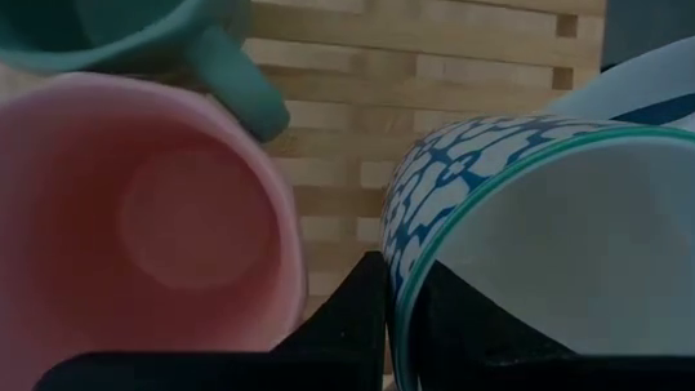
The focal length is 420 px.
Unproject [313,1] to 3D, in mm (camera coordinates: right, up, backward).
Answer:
(-15, 89, -194)

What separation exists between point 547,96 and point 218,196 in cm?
17.3

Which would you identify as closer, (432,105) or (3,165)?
(3,165)

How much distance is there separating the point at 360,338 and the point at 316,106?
0.495 ft

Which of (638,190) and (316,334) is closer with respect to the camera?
(316,334)

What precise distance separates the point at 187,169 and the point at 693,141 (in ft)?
0.57

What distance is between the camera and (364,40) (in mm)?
199

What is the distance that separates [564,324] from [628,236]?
29 millimetres

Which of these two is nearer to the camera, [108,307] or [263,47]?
[108,307]

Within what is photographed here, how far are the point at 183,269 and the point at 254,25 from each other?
114 millimetres

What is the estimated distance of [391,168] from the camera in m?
0.21

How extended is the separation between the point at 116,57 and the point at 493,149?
0.08 meters

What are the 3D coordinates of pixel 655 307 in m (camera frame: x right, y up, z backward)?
(0.073, -0.027, -0.095)

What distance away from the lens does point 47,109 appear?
0.09 meters

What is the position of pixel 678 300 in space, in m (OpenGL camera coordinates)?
(0.076, -0.024, -0.091)

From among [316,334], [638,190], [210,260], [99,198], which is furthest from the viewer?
[210,260]

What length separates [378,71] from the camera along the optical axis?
20.1 cm

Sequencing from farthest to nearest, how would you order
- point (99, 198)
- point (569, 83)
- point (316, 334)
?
point (569, 83), point (99, 198), point (316, 334)

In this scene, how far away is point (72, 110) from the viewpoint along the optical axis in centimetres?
9.7

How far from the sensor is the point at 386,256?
0.10m

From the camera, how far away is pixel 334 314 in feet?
0.23

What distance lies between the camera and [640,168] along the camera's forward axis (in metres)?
0.09

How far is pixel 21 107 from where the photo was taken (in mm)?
91
